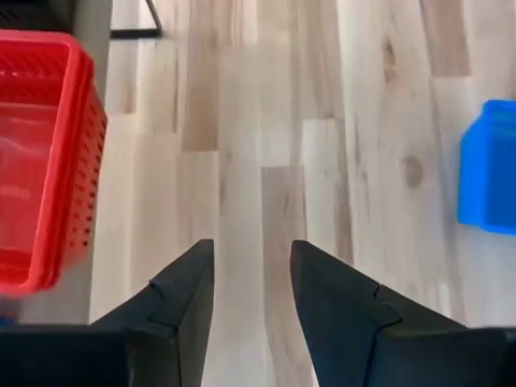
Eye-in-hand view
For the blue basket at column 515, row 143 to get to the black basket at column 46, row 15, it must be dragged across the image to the left.
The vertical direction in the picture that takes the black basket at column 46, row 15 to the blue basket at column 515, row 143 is down.
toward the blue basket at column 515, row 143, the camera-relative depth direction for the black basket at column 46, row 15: farther
